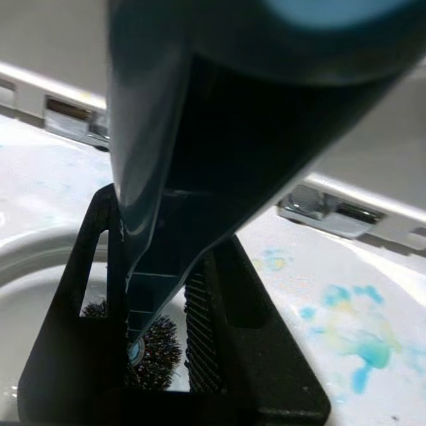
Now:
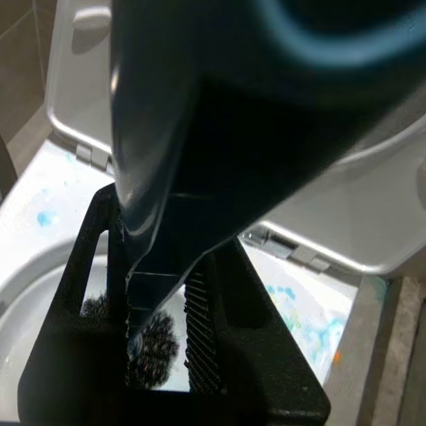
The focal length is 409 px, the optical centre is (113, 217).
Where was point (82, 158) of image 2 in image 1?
[1, 106]
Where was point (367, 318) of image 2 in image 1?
hidden
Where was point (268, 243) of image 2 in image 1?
[331, 216]
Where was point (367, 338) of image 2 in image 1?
hidden
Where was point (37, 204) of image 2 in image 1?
out of view
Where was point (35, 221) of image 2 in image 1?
out of view
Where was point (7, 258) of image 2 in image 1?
out of view
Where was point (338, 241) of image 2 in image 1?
out of view
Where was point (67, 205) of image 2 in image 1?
out of view
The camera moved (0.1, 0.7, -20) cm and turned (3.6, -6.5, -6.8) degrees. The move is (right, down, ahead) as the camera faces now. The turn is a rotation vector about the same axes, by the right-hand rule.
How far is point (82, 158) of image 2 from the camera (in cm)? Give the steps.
Same point in image 1: (1, 106)
Lens distortion: small
Without the rotation = (1, 106) rotated by (-3.6, 6.5, 6.8) degrees = (63, 126)
Shift in y = 126 - 158 = -32 px
Pixels from centre = 126 - 217 = -91 px
Depth = (focal length · move down - pixels from centre · move ahead) / shift = (409 · 0.7 - (-91) · (-20)) / (-32) = (286.3 - 1820) / (-32) = -1533.7 / (-32) = 47.9 cm
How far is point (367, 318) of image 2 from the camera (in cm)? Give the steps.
Same point in image 1: hidden, so can't triangulate
Estimated depth ≈ 87.1 cm
